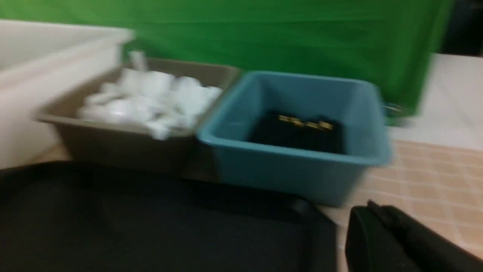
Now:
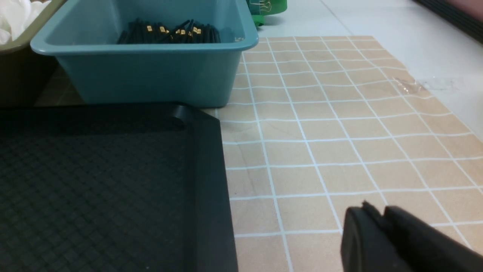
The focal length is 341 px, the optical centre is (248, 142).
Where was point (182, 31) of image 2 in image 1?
[314, 125]
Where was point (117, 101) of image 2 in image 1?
[249, 185]
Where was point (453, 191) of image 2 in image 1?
out of view
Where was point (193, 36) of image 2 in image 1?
[324, 131]
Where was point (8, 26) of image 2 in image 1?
[179, 106]
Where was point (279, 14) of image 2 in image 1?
[410, 117]
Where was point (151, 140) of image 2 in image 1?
[272, 229]
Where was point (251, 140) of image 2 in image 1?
hidden
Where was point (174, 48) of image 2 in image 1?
[310, 155]
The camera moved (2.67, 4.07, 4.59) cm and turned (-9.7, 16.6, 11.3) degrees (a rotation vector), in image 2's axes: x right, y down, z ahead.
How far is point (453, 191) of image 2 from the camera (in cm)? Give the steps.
Same point in image 1: out of view, so can't triangulate
Estimated depth ≈ 33.7 cm
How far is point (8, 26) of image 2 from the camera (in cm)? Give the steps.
Same point in image 1: (179, 106)
Lens distortion: small
Corrected for the turn = (179, 106) rotated by (9.7, -16.6, -11.3) degrees = (49, 66)
Shift in x = 49 − 8 = 41 px
Pixels from centre = 49 − 248 = -199 px
Depth = (focal length × move right − pixels from centre × move ahead) ÷ shift = (341 × 2.67 − (-199) × 4.59) ÷ 41 = (910.47 − (-913.41)) ÷ 41 = 1823.88 ÷ 41 = 44.5 cm
